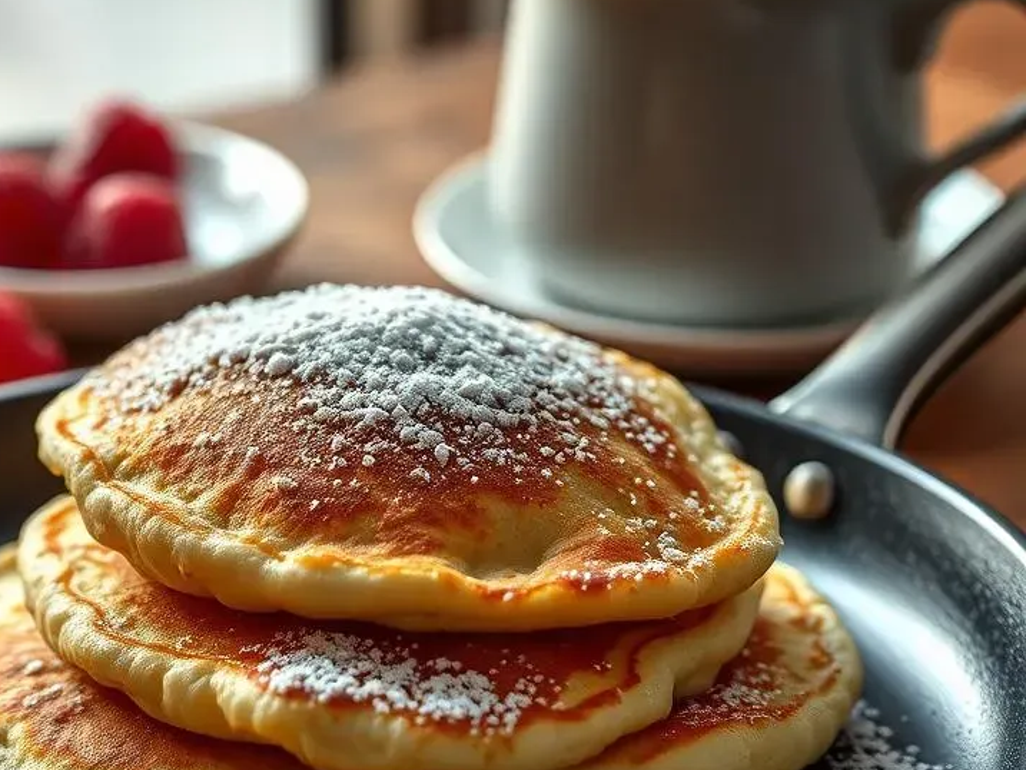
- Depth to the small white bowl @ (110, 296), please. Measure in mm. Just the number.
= 662
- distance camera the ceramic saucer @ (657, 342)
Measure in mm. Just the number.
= 637
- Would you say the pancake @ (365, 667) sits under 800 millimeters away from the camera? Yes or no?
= yes
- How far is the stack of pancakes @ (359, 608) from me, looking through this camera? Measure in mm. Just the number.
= 467
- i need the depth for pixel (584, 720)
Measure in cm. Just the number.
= 46.2
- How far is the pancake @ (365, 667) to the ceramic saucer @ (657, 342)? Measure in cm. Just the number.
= 18.8
